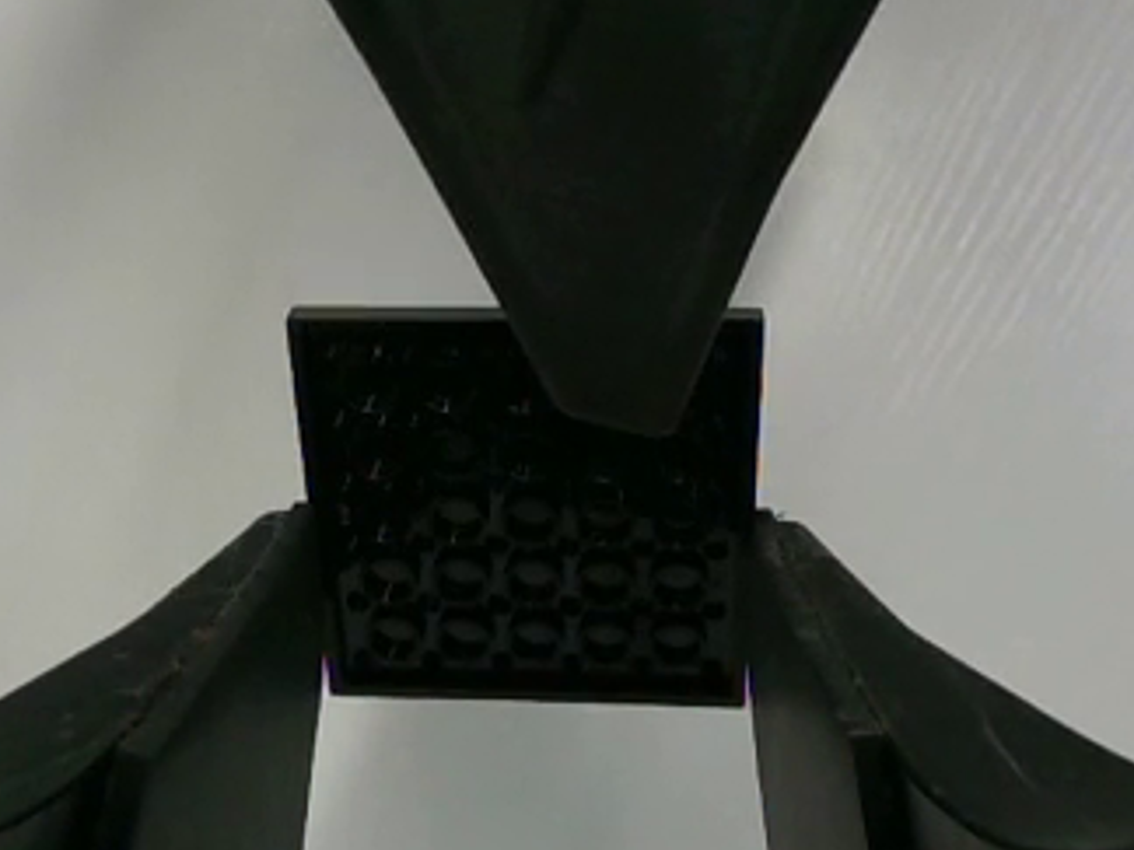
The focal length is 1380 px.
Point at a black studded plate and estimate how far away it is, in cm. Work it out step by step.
Location: (523, 550)
Endpoints: (314, 504), (751, 509)
Apparent span = √((751 − 314)² + (509 − 504)²) = 437 px
Actual span ≈ 4.7 cm
Distance from the camera = focal length × actual span ÷ apparent span = 1380 × 4.7 ÷ 437 = 14.8 cm
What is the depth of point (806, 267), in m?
0.303
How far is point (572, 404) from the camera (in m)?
0.126
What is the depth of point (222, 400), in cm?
31.2
